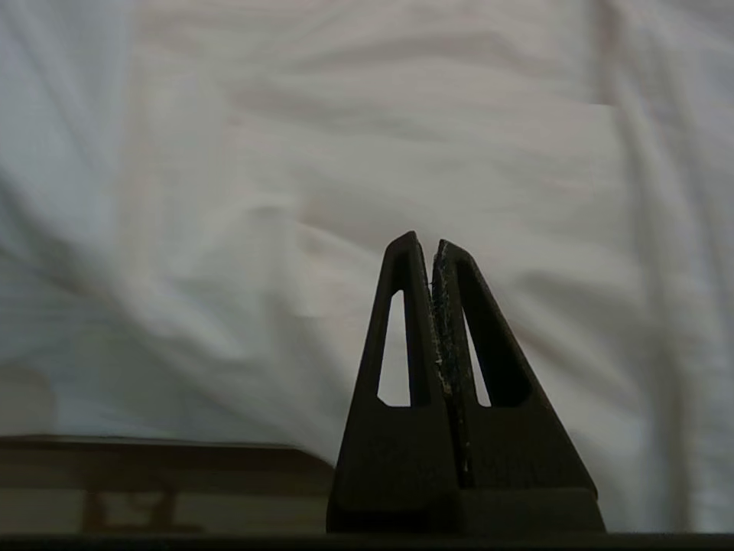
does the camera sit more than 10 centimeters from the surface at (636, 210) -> Yes
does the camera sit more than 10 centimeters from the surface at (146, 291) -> Yes
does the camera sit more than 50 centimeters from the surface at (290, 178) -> No
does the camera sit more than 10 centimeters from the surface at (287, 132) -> Yes
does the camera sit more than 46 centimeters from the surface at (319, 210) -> No
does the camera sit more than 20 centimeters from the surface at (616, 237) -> Yes
